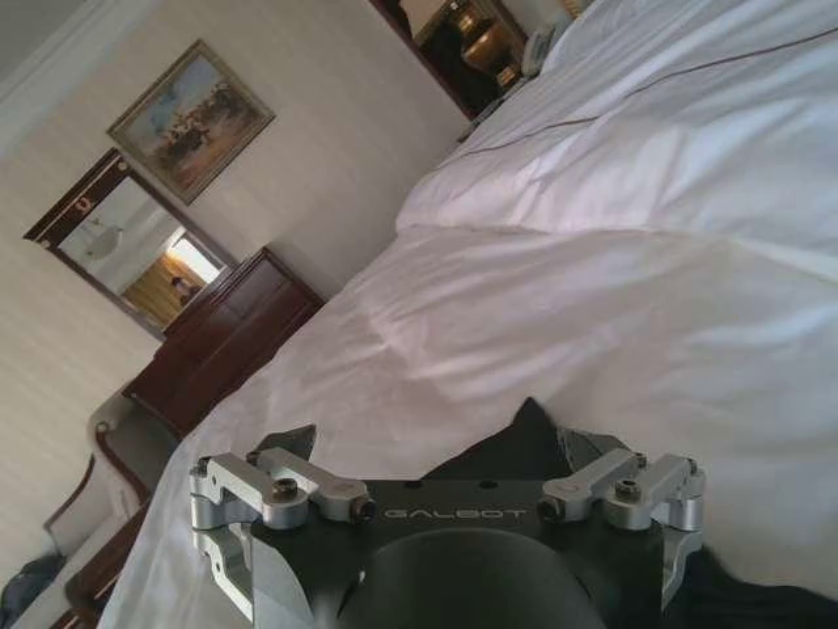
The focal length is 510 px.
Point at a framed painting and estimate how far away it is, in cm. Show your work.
Pixel: (193, 121)
Opposite edges: (147, 168), (237, 77)
Apparent size = √((237 − 147)² + (168 − 77)²) = 128 px
Physical size ≈ 80.2 cm
Depth = focal length × physical size / apparent size = 510 × 80.2 / 128 = 319.5 cm
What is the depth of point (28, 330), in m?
3.169
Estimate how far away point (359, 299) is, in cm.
123.7
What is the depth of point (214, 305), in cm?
295.6
